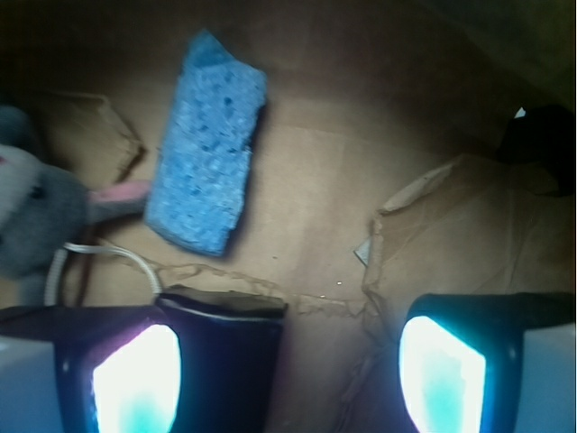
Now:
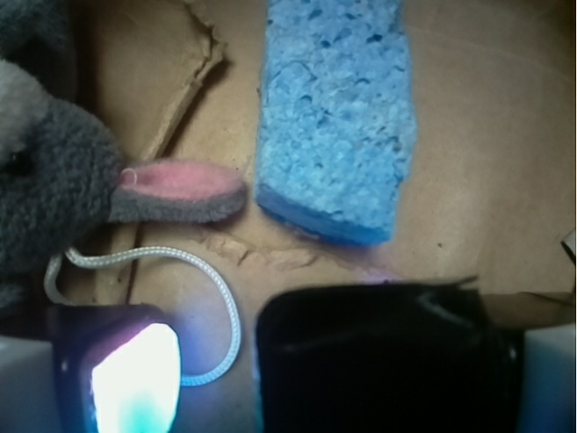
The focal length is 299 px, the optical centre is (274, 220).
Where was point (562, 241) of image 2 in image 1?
[353, 250]
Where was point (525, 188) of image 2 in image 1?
[328, 219]
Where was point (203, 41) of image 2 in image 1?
[125, 141]
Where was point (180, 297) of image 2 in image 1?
[120, 300]
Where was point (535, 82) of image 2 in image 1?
[340, 149]
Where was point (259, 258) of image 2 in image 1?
[166, 273]
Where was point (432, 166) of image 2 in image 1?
[269, 210]
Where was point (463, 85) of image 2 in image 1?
[290, 157]
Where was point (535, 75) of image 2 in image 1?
[340, 144]
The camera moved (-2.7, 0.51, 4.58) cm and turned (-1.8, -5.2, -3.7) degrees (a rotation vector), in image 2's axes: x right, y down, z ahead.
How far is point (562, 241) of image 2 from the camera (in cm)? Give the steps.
Match in image 1: (353, 250)
Lens distortion: too large to triangulate
Depth by eye ~ 6.2 cm
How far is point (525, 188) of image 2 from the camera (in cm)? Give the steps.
Match in image 1: (328, 219)
Lens distortion: too large to triangulate
Depth by eye ~ 6.4 cm
